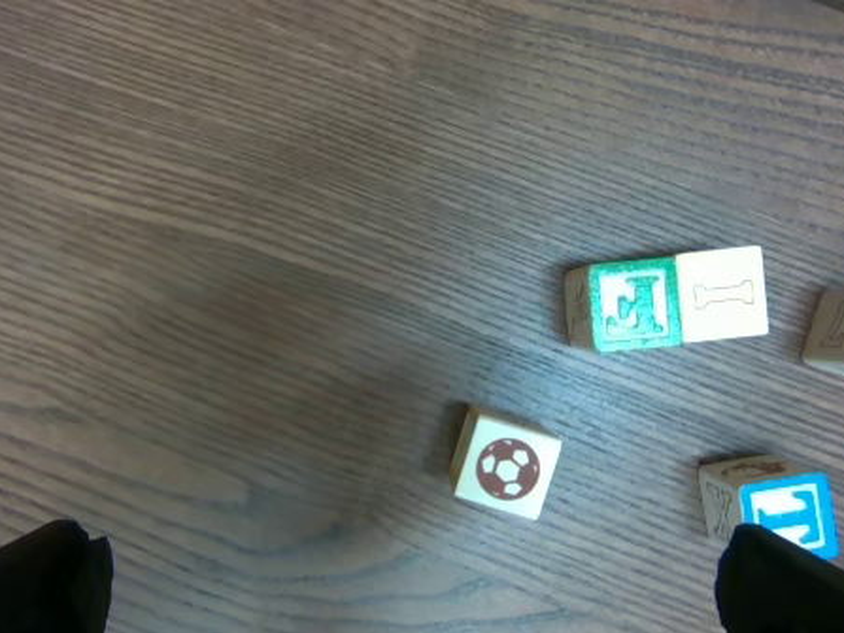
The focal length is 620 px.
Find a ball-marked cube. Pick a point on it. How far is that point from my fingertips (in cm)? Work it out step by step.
Where the fingertips would meet: pixel (384, 559), depth ≈ 9.5 cm
Ball-marked cube: pixel (505, 461), depth ≈ 21.1 cm
Forward = object depth − fingertip depth = 21.1 − 9.5 = 11.6 cm
Right of the fingertips ≈ 4.0 cm
Down from the fingertips ≈ 0.7 cm
Distance = √(forward² + right² + down²) = √(11.6² + 4.0² + 0.7²) = 12.3 cm
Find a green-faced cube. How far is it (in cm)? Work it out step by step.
Position in the image: (622, 293)
Opposite edges: (618, 263), (626, 348)
Size in pixels = √((626 − 618)² + (348 − 263)²) = 85 px
Physical size ≈ 2.9 cm
Depth = focal length × physical size / size in pixels = 620 × 2.9 / 85 = 21.2 cm
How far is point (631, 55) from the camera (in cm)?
23.8
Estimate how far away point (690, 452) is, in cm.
24.1
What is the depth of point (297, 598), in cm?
24.4
